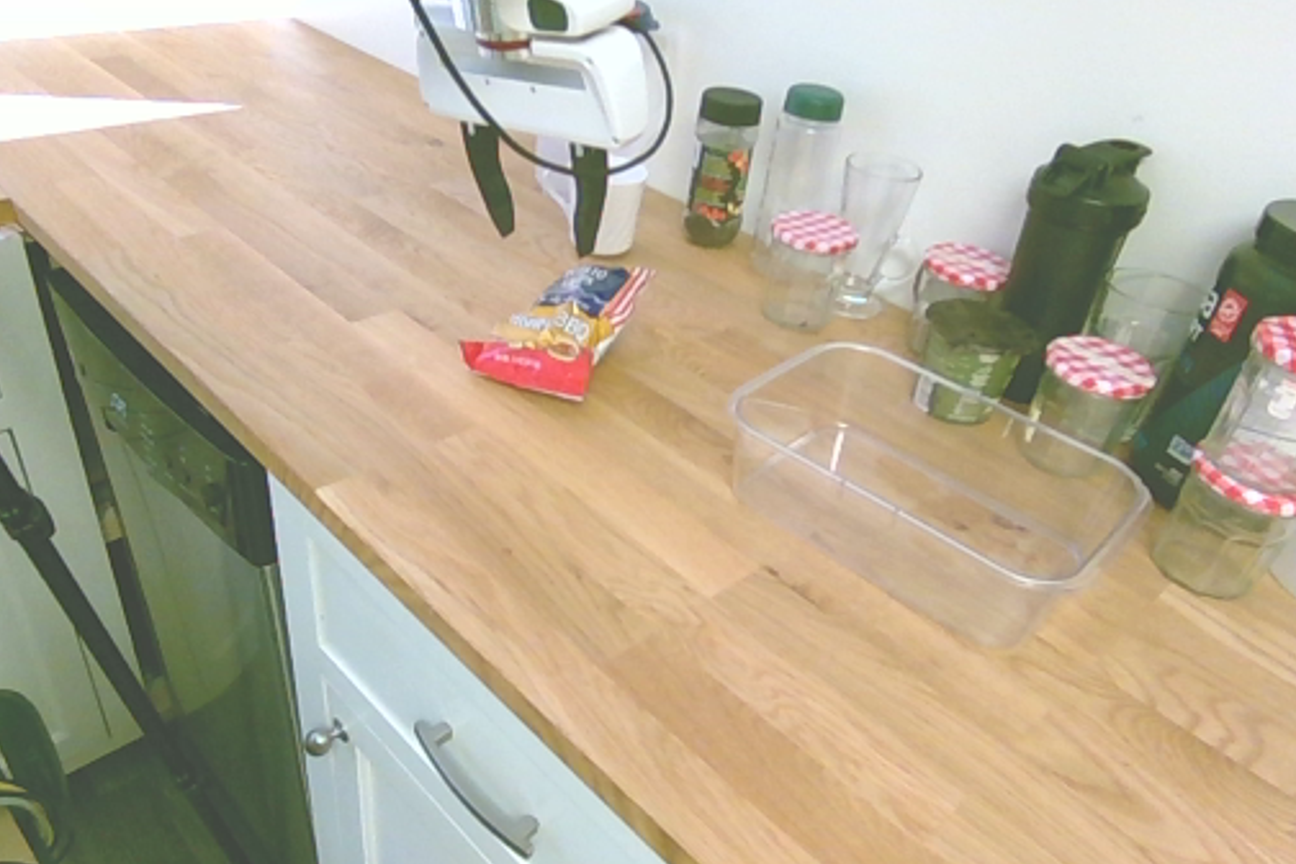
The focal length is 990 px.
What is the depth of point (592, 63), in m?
0.67
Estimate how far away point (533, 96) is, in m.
0.72
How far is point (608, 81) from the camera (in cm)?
67.2
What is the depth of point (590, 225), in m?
0.78
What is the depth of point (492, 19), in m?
0.68
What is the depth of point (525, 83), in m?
0.72
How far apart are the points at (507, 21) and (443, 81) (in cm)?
11.3
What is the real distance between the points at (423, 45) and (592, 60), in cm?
17.1
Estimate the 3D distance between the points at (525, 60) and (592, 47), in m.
0.07
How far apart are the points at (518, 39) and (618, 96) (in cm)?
8.5
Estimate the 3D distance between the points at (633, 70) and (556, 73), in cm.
5.6
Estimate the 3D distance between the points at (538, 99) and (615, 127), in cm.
7.0
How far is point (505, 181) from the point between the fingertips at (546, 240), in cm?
5.9
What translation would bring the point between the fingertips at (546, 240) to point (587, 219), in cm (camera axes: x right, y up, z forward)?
3.5, 0.3, -5.0
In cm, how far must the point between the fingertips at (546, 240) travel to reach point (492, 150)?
8.2
